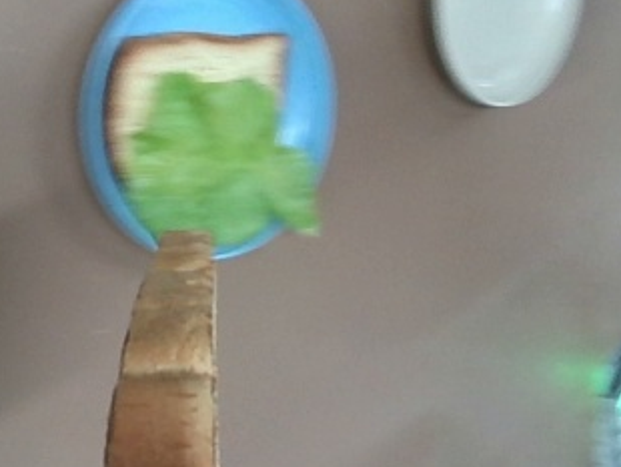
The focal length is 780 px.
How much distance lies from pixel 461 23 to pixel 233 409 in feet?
1.264

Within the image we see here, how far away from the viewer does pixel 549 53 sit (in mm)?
774

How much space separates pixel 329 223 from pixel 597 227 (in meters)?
0.441

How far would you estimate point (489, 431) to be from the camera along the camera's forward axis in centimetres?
89.4

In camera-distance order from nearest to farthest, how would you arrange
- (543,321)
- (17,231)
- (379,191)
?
(17,231), (379,191), (543,321)

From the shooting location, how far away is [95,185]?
50.2 centimetres

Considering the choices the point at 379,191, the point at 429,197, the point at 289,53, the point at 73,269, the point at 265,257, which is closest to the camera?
the point at 73,269

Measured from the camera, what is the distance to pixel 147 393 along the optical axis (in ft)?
0.430

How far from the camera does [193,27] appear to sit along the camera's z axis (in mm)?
525

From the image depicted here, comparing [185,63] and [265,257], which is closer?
[185,63]

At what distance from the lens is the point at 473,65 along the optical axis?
2.359 ft

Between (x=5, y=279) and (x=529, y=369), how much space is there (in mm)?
646

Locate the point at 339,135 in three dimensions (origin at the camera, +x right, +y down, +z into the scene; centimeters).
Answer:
(2.2, -7.9, 64.4)

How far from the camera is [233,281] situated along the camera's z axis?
598mm

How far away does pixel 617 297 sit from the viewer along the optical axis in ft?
3.390

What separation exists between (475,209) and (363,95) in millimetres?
200

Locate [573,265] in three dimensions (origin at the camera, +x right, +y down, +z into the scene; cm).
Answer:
(30.3, 3.8, 94.1)

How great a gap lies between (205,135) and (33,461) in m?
0.251

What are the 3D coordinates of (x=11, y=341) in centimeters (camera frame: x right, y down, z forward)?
(-19.3, 6.9, 48.0)

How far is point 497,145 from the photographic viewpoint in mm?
792

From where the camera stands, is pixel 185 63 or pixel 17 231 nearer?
pixel 17 231

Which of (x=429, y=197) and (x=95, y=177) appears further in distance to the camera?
(x=429, y=197)

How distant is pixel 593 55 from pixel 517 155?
0.154m
